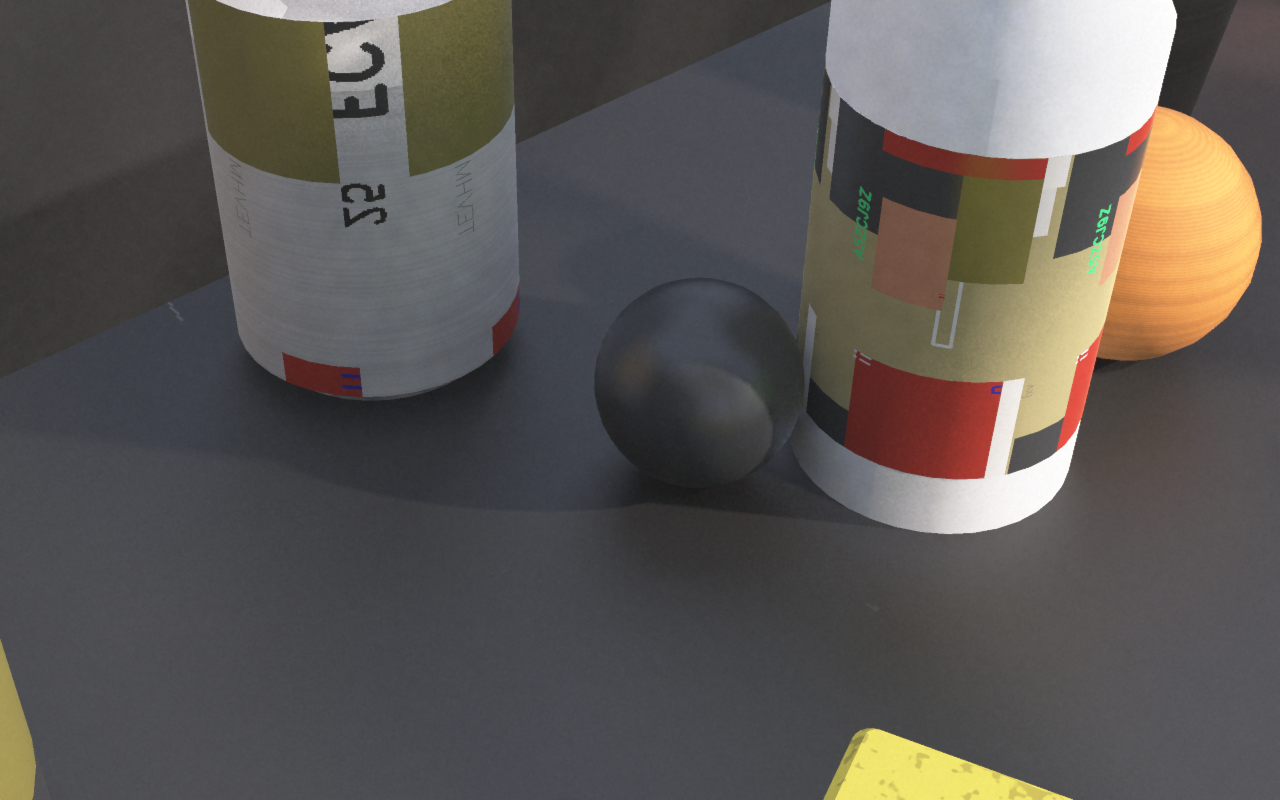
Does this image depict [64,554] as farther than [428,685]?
Yes

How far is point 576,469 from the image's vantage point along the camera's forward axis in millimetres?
363

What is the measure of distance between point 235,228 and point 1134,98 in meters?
0.180

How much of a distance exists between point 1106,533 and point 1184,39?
13.7 cm

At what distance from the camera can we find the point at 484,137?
1.138 ft

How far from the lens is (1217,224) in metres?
0.359

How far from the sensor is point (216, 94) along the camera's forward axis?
336mm

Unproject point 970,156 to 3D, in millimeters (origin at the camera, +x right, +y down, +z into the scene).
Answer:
(56, -42, 295)

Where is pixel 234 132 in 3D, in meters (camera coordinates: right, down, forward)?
(-0.079, -0.052, 0.338)

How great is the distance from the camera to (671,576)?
0.340 metres

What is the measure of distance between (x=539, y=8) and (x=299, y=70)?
558 mm

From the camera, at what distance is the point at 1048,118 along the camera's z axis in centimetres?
28.9

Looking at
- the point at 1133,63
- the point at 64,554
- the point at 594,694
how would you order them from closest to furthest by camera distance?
the point at 1133,63 → the point at 594,694 → the point at 64,554

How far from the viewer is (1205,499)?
0.360 metres

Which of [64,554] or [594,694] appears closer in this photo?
[594,694]

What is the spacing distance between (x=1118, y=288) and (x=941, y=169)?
3.20 inches

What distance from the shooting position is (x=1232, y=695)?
31.9 cm

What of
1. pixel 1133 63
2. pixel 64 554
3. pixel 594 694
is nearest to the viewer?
pixel 1133 63

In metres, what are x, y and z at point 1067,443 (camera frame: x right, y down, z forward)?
(0.087, 0.009, 0.351)

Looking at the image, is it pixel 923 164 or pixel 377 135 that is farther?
pixel 377 135

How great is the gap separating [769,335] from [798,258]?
0.090 metres

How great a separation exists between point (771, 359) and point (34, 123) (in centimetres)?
45.9

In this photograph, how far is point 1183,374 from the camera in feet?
1.287
